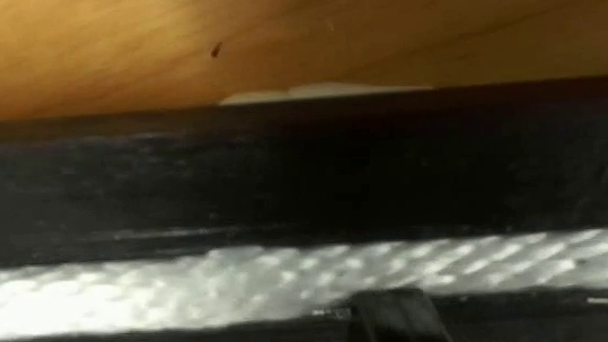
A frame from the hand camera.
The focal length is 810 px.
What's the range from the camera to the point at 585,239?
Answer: About 6.5 inches.
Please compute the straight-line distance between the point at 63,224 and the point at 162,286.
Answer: approx 0.9 inches
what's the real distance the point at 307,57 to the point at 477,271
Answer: Straight line: 2.8 inches.
